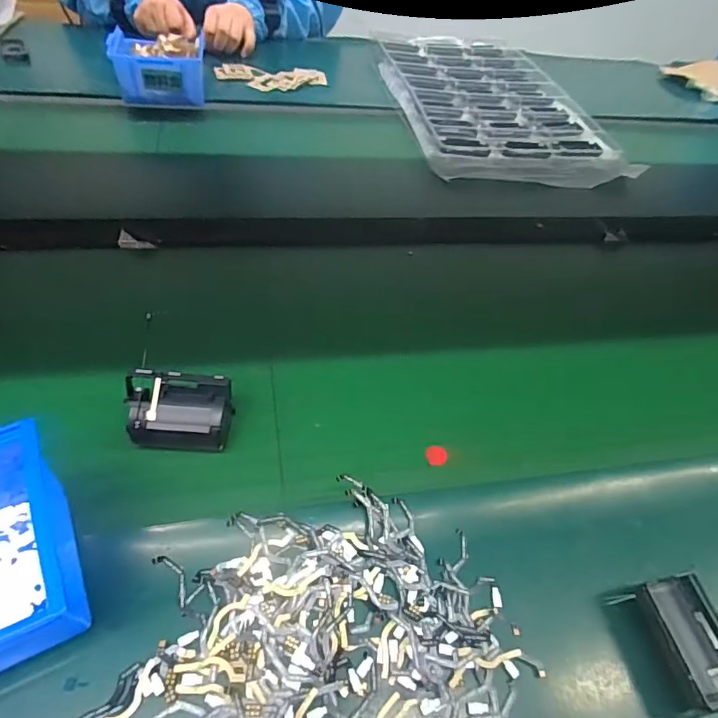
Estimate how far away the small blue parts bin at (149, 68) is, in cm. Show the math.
Edge pixels: (105, 51), (203, 51)
Real size: about 14.4 cm
Size in pixels = 203 - 105 = 98 px
Focal length: about 480 px
Distance from the camera = focal length * real size / size in pixels = 480 * 14.4 / 98 = 70.5 cm
